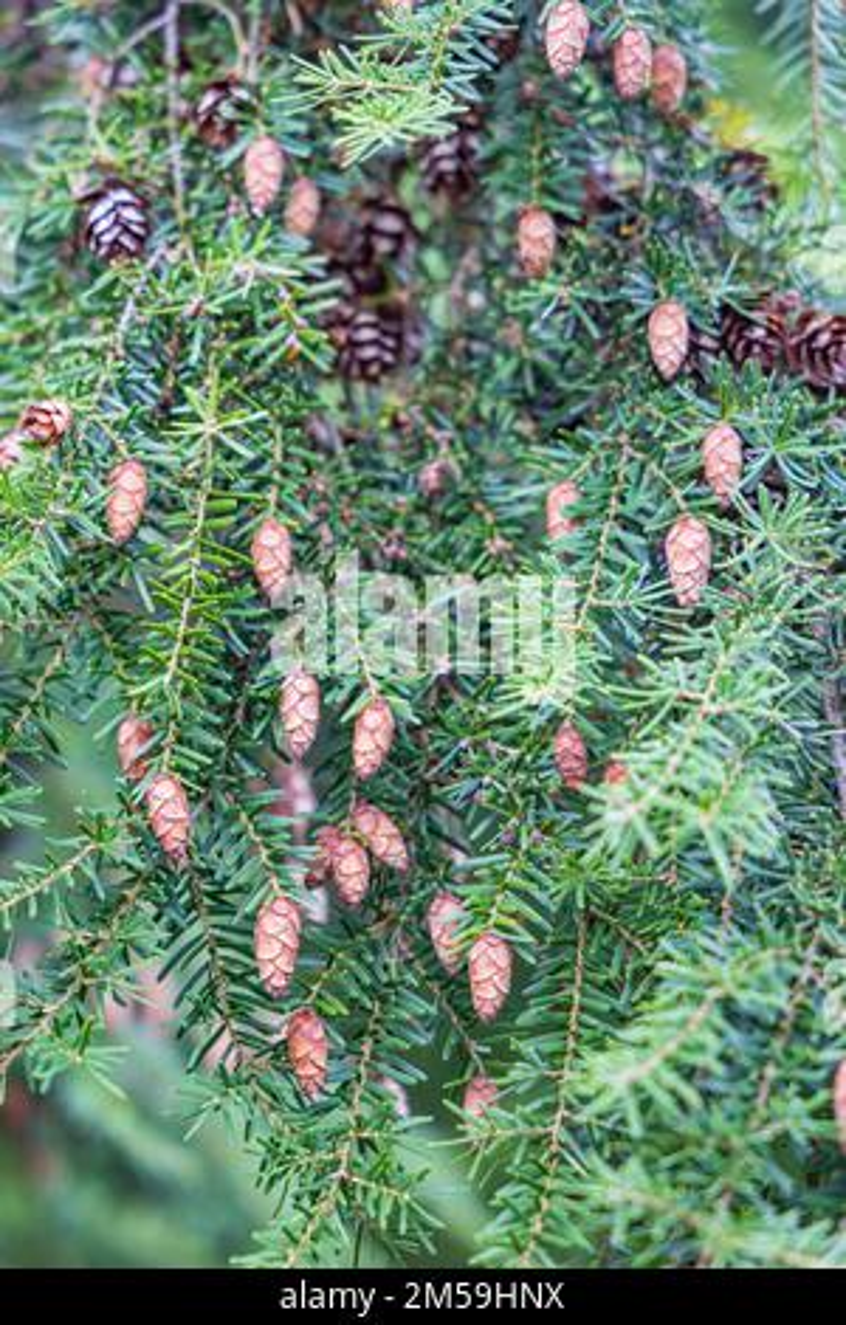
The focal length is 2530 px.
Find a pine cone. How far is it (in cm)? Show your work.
Position in the image: (277, 943)
Edge pixels: (274, 996), (280, 897)
Apparent size = √((280 − 274)² + (996 − 897)²) = 99 px
Physical size ≈ 2.2 cm
Distance from the camera = focal length × physical size ÷ apparent size = 2530 × 2.2 ÷ 99 = 56.2 cm
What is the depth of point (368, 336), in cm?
68.7
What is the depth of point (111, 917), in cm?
56.7
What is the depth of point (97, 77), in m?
0.71
